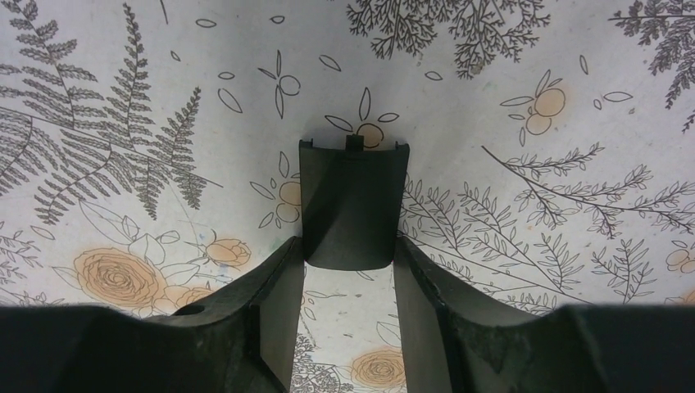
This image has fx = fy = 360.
> Which of the two, the surface at (378, 237) or the surface at (533, 56), is further from the camera?
The surface at (378, 237)
> Which has the larger depth value, the surface at (341, 105) or the surface at (547, 290)?
The surface at (547, 290)
> Find the depth of the surface at (173, 273).
16.1 cm
> how far is the surface at (173, 273) from the surface at (341, 105) in real life
11.0 cm
